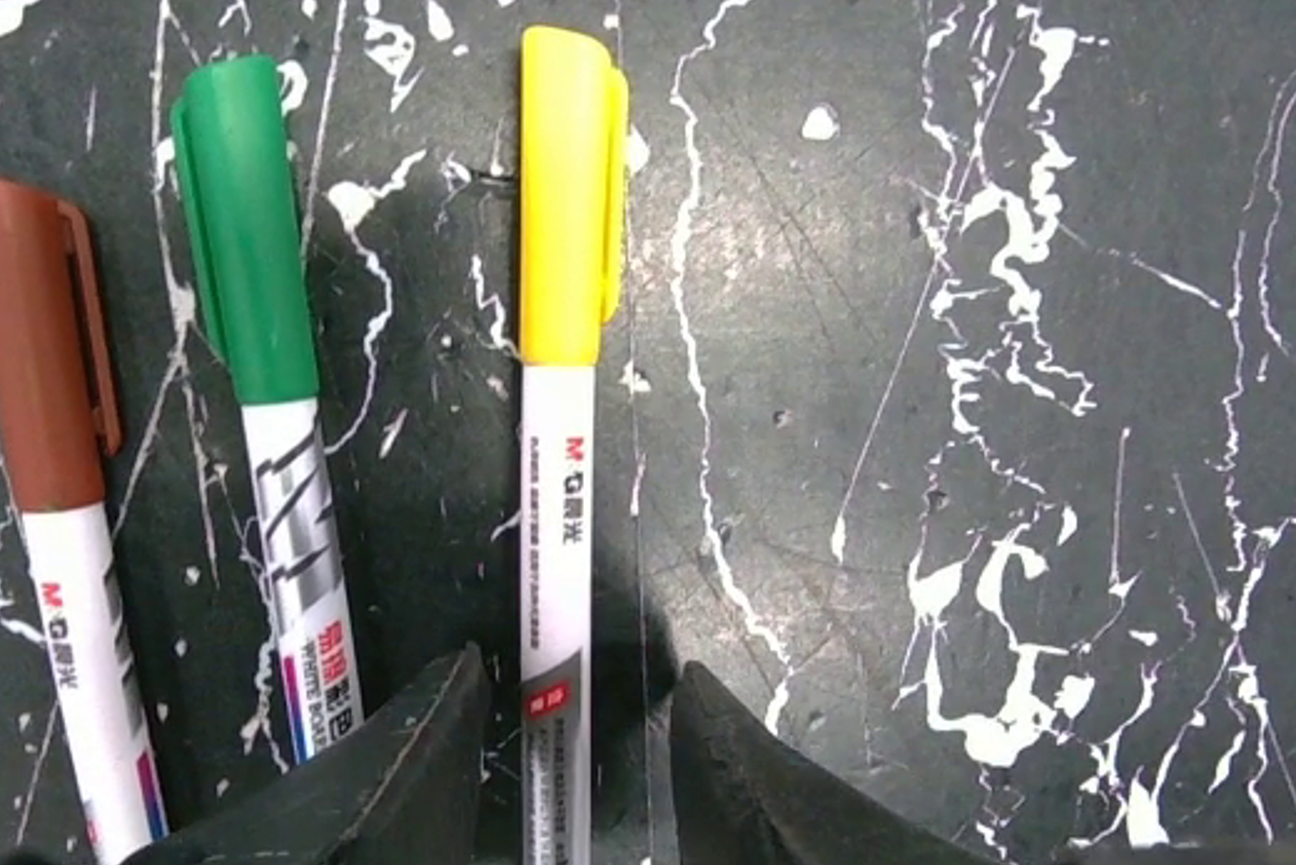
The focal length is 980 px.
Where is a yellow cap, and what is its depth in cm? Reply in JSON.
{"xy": [576, 95], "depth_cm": 12.2}
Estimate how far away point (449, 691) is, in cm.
12.8
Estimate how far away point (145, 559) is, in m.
0.140
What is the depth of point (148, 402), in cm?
13.4
